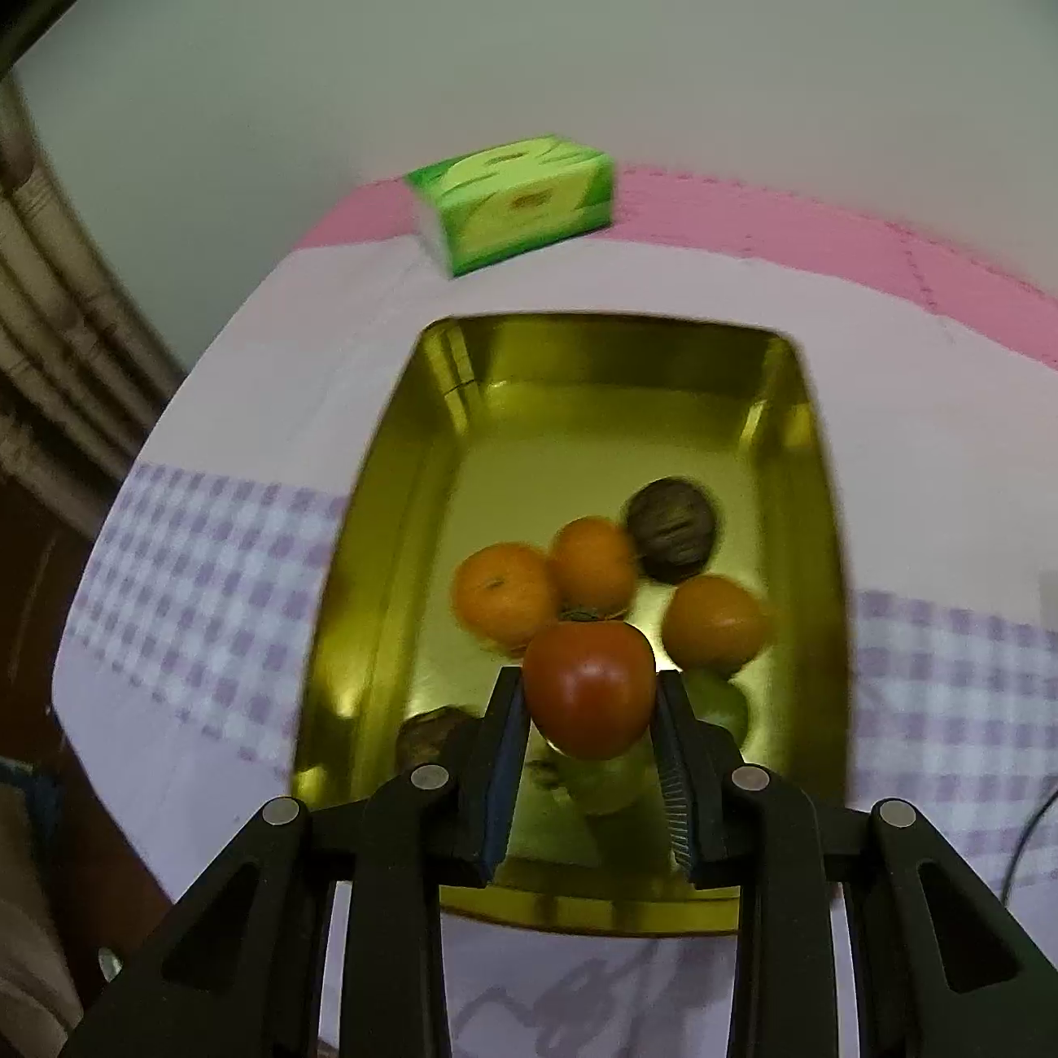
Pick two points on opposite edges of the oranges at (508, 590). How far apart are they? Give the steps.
Actual span ≈ 3.9 cm
Opposite edges: (469, 633), (543, 553)
Apparent span = √((543 - 469)² + (633 - 553)²) = 109 px
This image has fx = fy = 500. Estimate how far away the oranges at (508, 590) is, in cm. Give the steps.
Depth = focal length × actual span / apparent span = 500 × 3.9 / 109 = 17.9 cm
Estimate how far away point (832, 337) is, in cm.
26.7
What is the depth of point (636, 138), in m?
0.344
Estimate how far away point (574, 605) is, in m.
0.178
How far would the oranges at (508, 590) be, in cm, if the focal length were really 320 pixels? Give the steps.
Depth = focal length × actual span / apparent span = 320 × 3.9 / 109 = 11.4 cm
